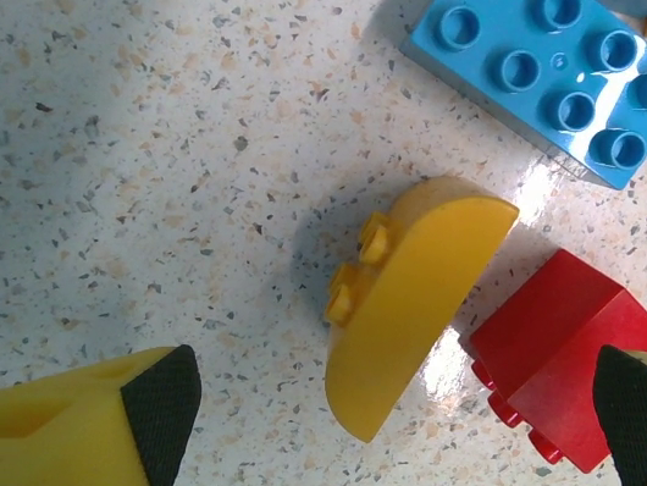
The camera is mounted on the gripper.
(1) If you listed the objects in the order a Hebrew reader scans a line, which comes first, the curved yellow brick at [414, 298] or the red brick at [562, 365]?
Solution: the red brick
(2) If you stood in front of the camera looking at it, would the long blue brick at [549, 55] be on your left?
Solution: yes
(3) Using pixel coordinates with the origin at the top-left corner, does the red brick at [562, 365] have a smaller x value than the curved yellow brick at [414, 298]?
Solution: no
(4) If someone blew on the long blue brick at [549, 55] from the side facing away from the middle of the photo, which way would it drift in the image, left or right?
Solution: left
